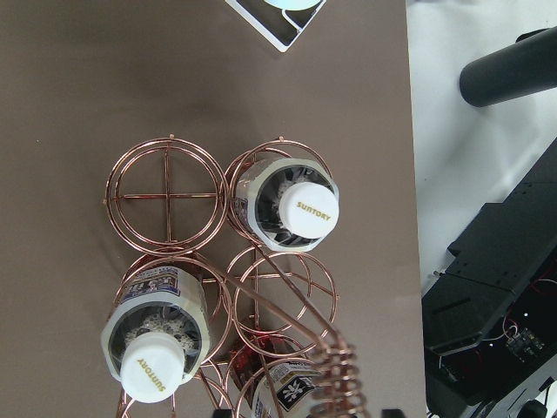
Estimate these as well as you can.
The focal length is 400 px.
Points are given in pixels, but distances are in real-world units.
The vector from the spot at (41,309) to the spot at (7,52) has a length of 235mm.
The camera sees the spot at (131,156) at a depth of 391mm.
The spot at (425,313) lies at a distance from the spot at (275,338) of about 259mm.
In this image, the depth of the spot at (7,52) is roughly 360mm.
